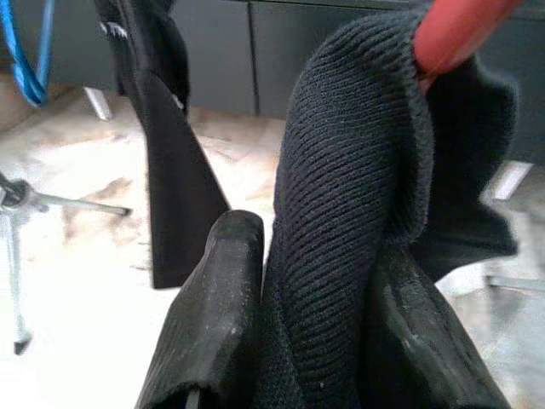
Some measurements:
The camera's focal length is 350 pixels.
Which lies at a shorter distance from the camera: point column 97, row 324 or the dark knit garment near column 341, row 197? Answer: The dark knit garment near column 341, row 197 is nearer.
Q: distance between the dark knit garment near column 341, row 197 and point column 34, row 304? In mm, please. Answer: Estimated: 1038mm.
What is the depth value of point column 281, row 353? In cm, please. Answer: Approximately 6.1cm.
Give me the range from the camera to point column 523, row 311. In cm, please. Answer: Somewhere near 79.2cm.
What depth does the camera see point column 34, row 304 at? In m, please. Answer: Roughly 0.862m from the viewpoint.
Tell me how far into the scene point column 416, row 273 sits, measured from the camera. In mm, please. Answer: Close to 65mm.
